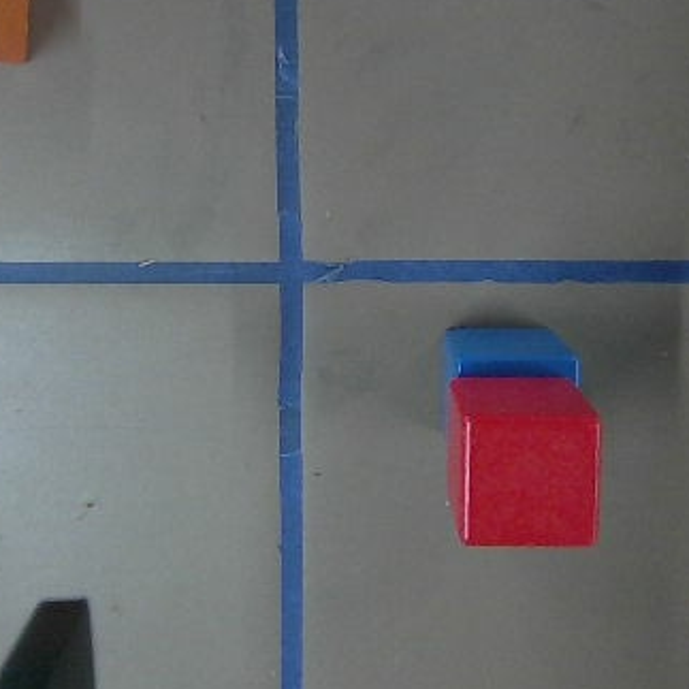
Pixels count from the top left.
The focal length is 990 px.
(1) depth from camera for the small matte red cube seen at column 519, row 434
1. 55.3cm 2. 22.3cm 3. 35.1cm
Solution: 3
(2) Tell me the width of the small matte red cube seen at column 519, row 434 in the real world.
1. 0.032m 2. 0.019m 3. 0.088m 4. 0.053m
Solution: 4
